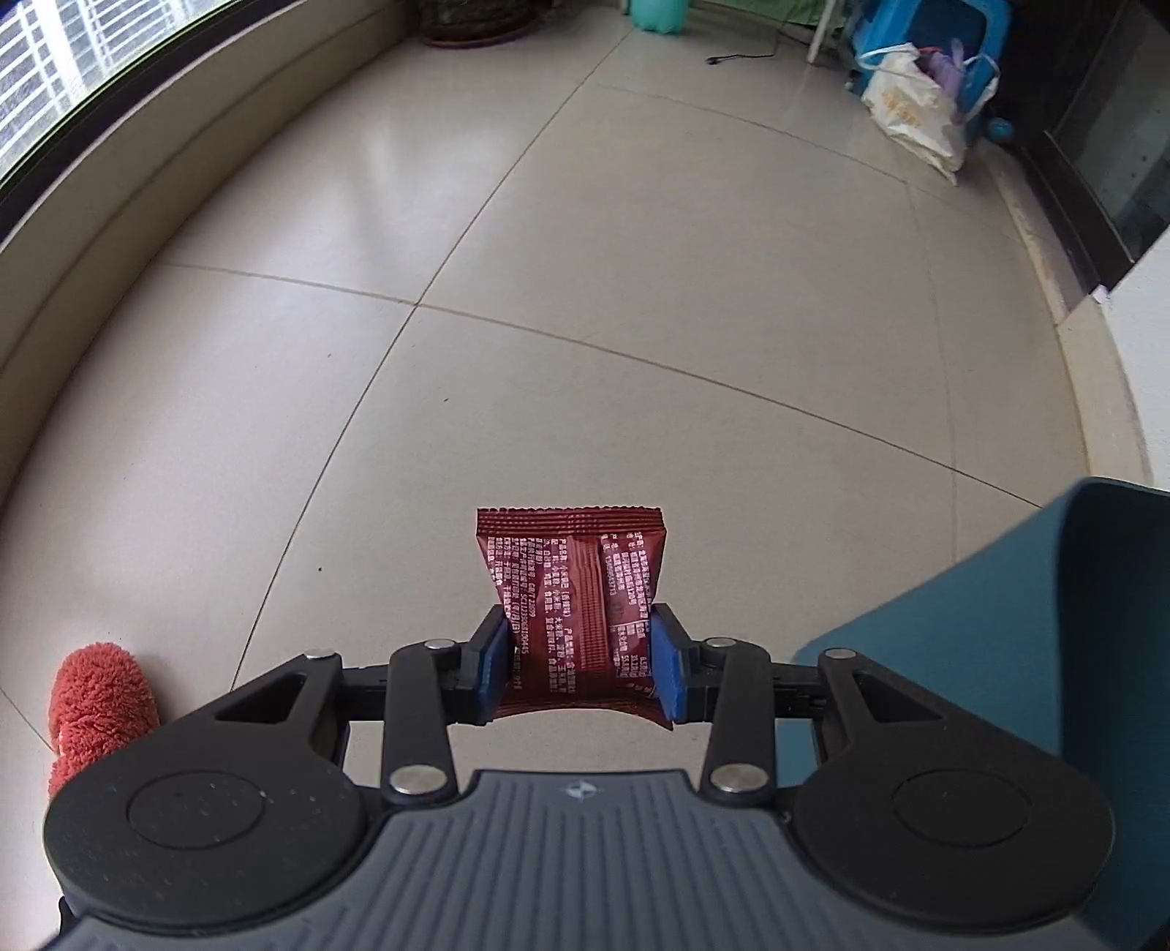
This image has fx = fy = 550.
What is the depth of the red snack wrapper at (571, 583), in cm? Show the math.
Physical size ≈ 4.9 cm
Opposite edges: (570, 509), (573, 706)
Size in the image = √((573 − 570)² + (706 − 509)²) = 197 px
Distance from the camera = focal length × physical size ÷ size in the image = 550 × 4.9 ÷ 197 = 13.7 cm
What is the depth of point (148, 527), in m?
0.379
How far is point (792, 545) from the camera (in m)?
0.427
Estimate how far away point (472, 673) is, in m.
0.097
